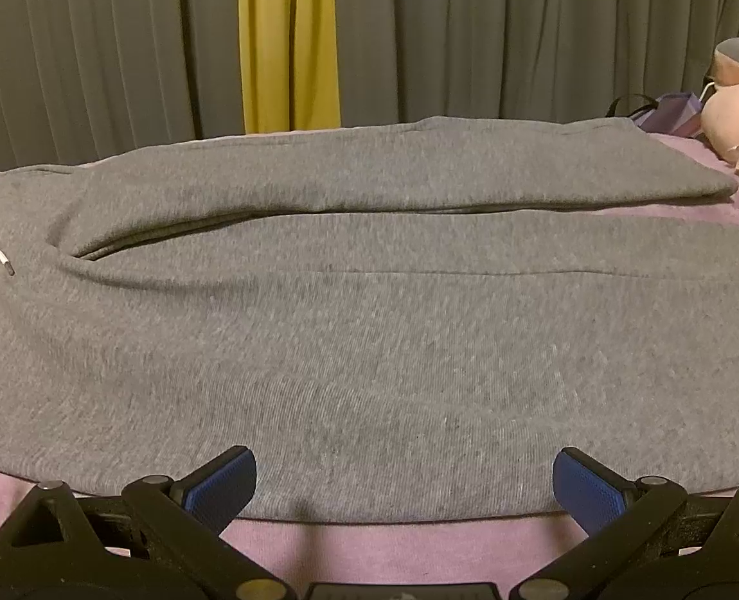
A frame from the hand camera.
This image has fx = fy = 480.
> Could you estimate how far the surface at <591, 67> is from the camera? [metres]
It's roughly 1.137 metres from the lens.
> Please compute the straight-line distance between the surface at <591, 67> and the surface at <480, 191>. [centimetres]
About 111.6 centimetres.
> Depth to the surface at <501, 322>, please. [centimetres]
Somewhere near 26.7 centimetres.
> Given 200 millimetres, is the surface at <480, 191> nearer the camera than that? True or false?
False
